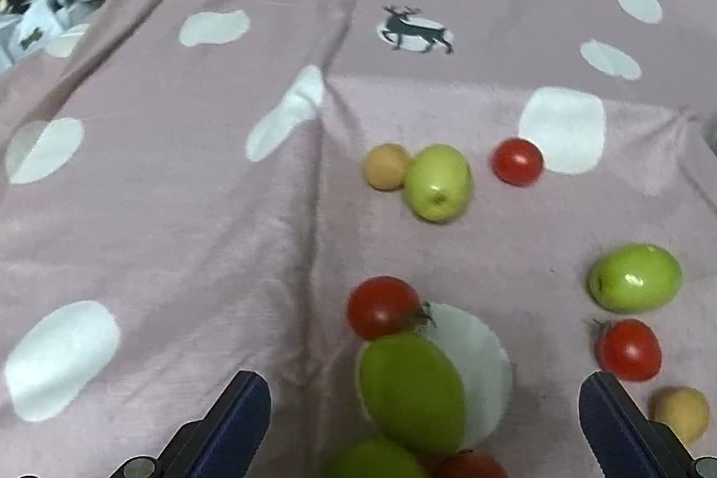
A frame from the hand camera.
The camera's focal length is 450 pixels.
**will need to grip the green apple @ (x=436, y=180), how wide is it
A rough figure will do. Reply in plain English.**
In reality, the green apple @ (x=436, y=180) is 0.03m wide.

**how far away is the pink spotted cloth @ (x=150, y=213) from the camera in this shot
A rough figure will do. Reply in plain English.**
The pink spotted cloth @ (x=150, y=213) sits 0.22m from the camera.

